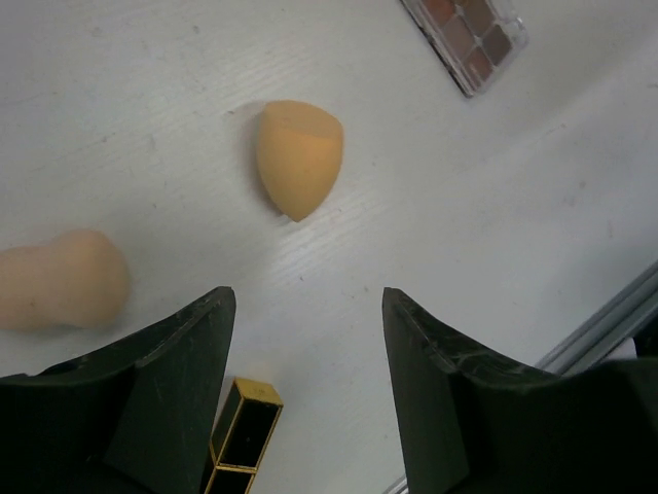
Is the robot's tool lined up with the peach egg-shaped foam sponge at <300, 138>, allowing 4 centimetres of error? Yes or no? Yes
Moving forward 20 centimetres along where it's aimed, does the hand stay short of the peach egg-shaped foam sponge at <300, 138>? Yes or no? No
